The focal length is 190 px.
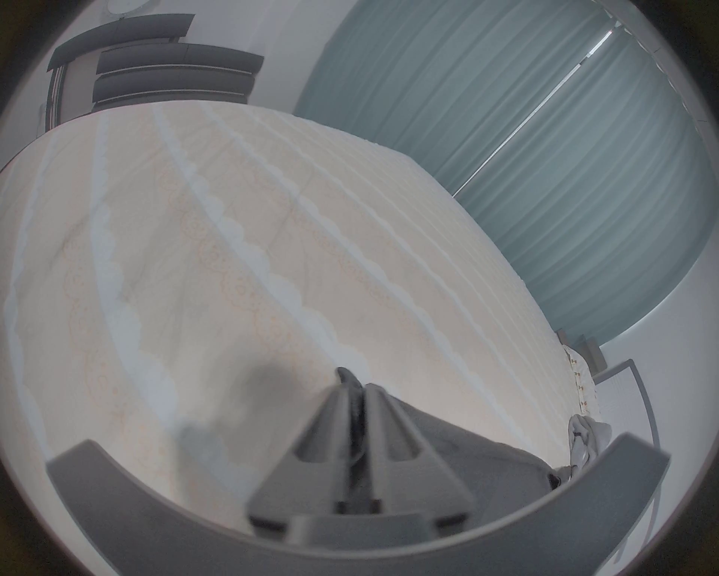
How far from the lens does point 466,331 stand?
195 mm

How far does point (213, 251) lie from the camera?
0.095m

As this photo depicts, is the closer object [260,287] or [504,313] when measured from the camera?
[260,287]

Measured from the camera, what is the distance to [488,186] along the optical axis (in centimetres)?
98.2

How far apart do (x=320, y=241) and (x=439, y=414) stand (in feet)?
0.509

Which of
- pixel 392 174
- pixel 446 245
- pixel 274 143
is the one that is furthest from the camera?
pixel 392 174

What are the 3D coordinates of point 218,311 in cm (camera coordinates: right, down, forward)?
(-6.8, 1.1, 8.2)

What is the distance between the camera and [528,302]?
2.008 feet

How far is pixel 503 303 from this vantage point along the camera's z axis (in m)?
0.349

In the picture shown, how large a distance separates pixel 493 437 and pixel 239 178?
324mm

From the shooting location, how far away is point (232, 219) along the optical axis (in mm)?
114

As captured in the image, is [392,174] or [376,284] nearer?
[376,284]

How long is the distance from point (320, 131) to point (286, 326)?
0.455 meters

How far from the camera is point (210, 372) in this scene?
6.7cm

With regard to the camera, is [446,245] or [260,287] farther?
[446,245]

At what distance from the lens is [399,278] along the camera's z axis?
17.8 centimetres

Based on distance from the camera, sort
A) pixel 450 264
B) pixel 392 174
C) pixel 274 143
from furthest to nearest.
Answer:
pixel 392 174 > pixel 450 264 > pixel 274 143

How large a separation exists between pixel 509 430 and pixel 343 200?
1.029ft

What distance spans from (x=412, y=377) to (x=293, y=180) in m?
0.208

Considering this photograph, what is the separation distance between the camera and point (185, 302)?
2.92 inches

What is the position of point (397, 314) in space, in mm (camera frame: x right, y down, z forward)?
(30, 20, 149)

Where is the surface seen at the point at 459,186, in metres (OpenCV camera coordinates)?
(0.650, -0.655, 1.079)

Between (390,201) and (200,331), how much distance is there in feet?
0.959
